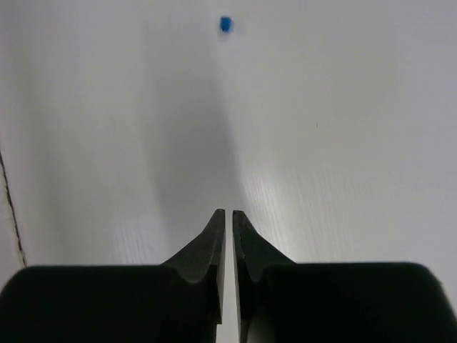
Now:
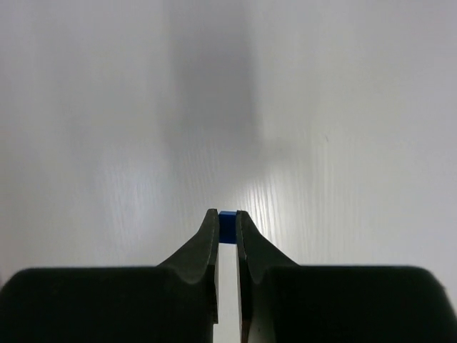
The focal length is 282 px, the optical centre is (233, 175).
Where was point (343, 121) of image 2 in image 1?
[328, 111]
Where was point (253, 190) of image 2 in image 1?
[262, 178]
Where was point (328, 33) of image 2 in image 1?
[304, 46]
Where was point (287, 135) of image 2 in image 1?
[284, 127]
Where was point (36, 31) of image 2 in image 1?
[74, 69]
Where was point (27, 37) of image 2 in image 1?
[67, 75]
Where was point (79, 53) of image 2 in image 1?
[108, 82]
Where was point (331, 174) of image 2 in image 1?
[327, 156]
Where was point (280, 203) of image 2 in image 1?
[288, 187]
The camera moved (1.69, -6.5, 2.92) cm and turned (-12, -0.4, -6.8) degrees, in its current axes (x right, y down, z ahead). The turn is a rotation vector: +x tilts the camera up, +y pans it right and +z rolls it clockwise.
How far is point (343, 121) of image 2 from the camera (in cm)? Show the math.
Match in image 1: (328, 111)
Lens distortion: small
With the camera's turn undone = (328, 111) rotated by (12, 0.4, 6.8) degrees = (348, 58)
Shift in y = 58 - 121 = -63 px
Pixels from centre = 58 - 175 = -117 px
Depth = (focal length * move down - pixels from centre * move ahead) / shift = (282 * (-6.5) - (-117) * 2.92) / (-63) = (-1833 - (-341.64)) / (-63) = -1491.36 / (-63) = 23.7 cm
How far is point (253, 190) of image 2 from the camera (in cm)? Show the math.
Match in image 1: (262, 178)
Lens distortion: small
With the camera's turn undone = (262, 178) rotated by (12, 0.4, 6.8) degrees = (268, 122)
Shift in y = 122 - 190 = -68 px
Pixels from centre = 122 - 175 = -53 px
Depth = (focal length * move down - pixels from centre * move ahead) / shift = (282 * (-6.5) - (-53) * 2.92) / (-68) = (-1833 - (-154.76)) / (-68) = -1678.24 / (-68) = 24.7 cm
